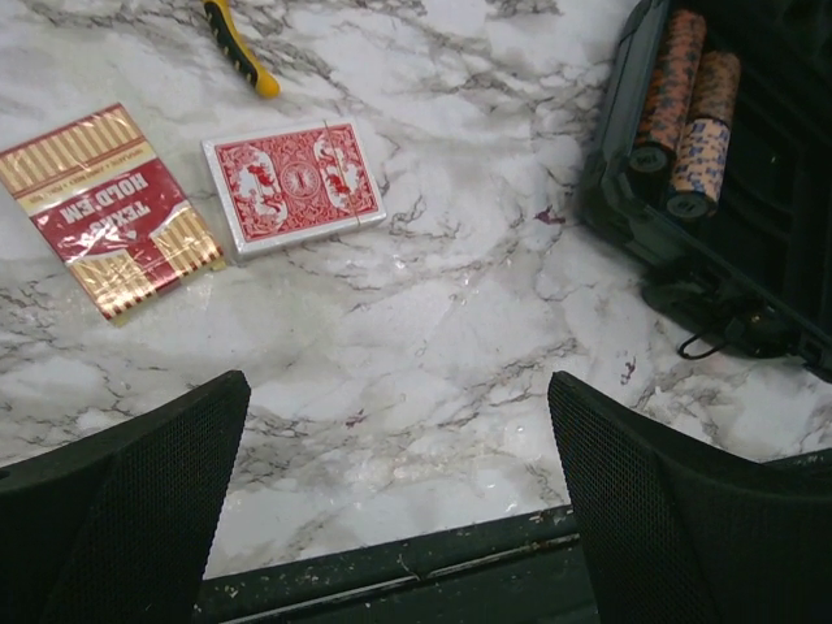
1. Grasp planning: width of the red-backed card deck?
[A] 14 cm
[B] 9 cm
B
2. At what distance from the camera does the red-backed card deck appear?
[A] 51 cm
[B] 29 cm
B
